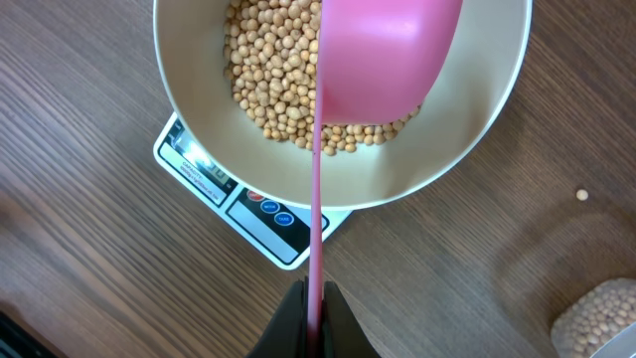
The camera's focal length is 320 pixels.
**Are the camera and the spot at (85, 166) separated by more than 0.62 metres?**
no

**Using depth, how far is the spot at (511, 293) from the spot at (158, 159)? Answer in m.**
About 0.304 metres apart.

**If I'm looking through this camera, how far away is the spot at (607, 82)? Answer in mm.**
It's roughly 221 millimetres from the lens.

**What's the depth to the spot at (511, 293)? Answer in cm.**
It's about 25.6 centimetres away.

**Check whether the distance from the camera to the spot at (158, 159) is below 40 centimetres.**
yes

